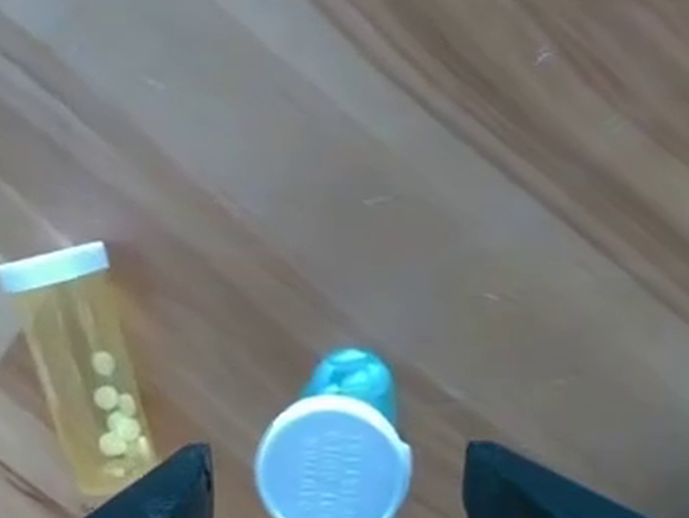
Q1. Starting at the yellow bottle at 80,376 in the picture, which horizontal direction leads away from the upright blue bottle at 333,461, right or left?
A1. left

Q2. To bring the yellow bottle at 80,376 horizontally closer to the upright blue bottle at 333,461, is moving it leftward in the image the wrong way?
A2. yes

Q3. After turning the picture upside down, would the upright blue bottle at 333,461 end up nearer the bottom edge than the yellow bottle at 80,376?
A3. no

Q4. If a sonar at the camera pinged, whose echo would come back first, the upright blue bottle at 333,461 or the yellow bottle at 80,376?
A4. the upright blue bottle

